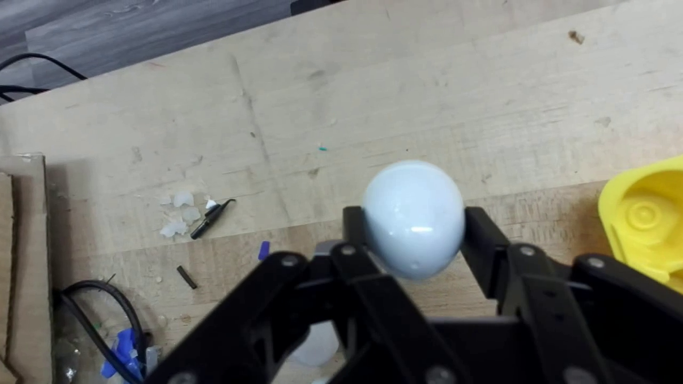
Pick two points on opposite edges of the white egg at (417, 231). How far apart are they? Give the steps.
Actual size ≈ 5.0 cm
Edges: (404, 160), (426, 278)
Size in the image = √((426 - 404)² + (278 - 160)²) = 120 px
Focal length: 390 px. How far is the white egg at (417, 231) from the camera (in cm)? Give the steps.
Depth = focal length · actual size / size in the image = 390 · 5.0 / 120 = 16.2 cm
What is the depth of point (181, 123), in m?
0.284
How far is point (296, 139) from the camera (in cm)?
26.1
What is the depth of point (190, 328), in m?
0.292
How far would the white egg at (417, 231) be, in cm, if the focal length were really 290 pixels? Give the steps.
Depth = focal length · actual size / size in the image = 290 · 5.0 / 120 = 12.1 cm
